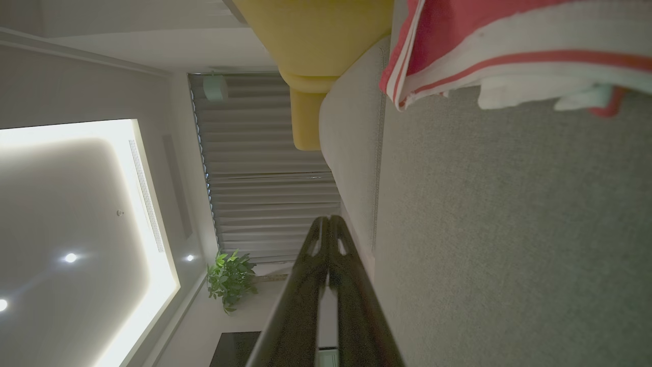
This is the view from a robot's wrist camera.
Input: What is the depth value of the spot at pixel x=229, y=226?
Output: 4.06 meters
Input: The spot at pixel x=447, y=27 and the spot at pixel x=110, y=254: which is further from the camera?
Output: the spot at pixel x=110, y=254
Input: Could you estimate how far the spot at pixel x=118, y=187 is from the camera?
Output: 2.56 meters
